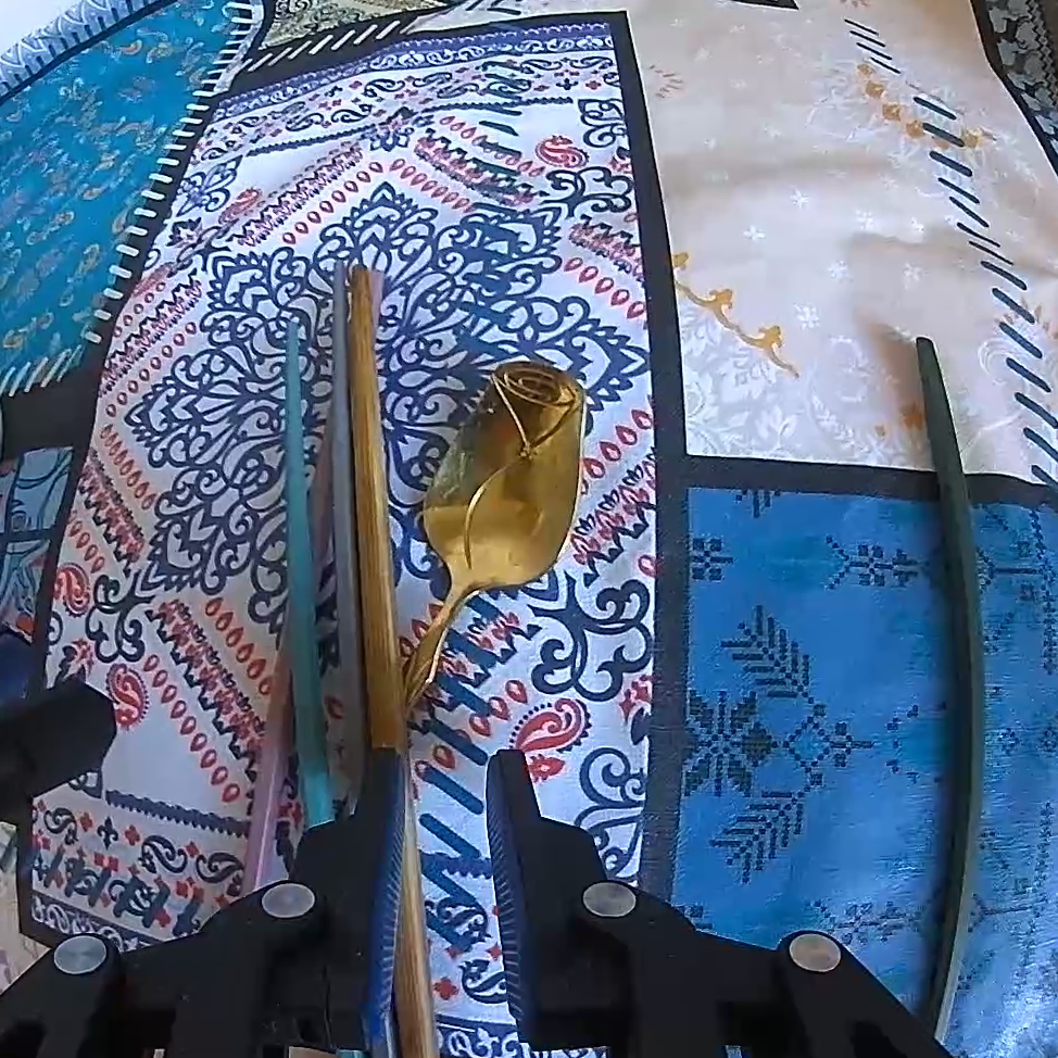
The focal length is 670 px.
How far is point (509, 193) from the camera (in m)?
0.167
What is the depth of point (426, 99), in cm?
18.5
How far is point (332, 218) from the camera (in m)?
0.182
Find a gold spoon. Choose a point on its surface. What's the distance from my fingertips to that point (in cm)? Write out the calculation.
Where the fingertips would meet: pixel (440, 792), depth ≈ 12.9 cm
Gold spoon: pixel (499, 504), depth ≈ 13.5 cm
Ahead = object depth − fingertip depth = 13.5 − 12.9 = 0.6 cm
Right of the fingertips ≈ 1.2 cm
Down from the fingertips ≈ -5.7 cm
Straight-line distance = √(ahead² + right² + down²) = √(0.6² + 1.2² + (-5.7)²) = 5.9 cm
